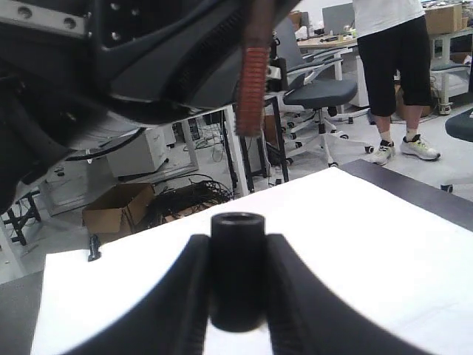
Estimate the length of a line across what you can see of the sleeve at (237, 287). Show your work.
True size ≈ 3.4 cm
Opposite edges: (237, 212), (237, 332)
Apparent size = 332 - 212 = 120 px
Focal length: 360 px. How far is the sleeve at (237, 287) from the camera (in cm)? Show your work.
Distance from the camera = focal length · true size / apparent size = 360 · 3.4 / 120 = 10.2 cm
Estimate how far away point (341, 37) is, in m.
3.27
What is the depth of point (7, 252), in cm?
161.5
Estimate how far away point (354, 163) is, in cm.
80.3
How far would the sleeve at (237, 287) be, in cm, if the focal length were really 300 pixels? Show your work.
Distance from the camera = focal length · true size / apparent size = 300 · 3.4 / 120 = 8.5 cm
